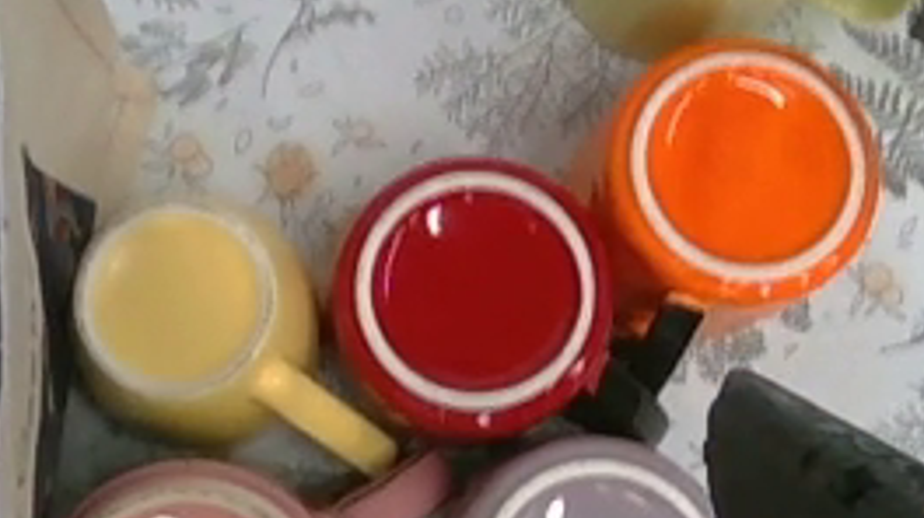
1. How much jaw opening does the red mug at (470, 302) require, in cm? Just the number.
8.0
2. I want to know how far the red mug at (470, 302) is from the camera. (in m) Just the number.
0.397
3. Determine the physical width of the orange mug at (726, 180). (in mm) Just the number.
85
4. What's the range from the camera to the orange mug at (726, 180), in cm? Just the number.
40.6
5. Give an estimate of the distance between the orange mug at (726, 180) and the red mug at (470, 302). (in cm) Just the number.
8.5
